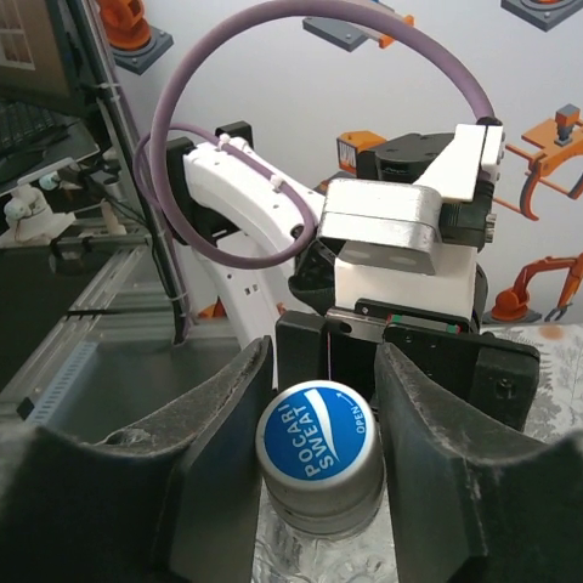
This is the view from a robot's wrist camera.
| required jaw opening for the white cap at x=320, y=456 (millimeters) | 29 |
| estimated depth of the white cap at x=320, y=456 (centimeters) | 11.3 |
